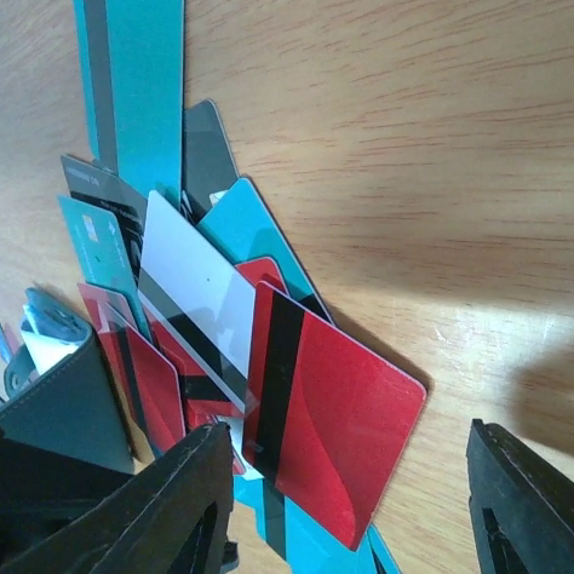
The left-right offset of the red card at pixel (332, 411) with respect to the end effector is 0.5 centimetres to the left.
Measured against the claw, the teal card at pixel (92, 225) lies left.
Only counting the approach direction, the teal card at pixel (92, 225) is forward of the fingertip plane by 10.7 centimetres.
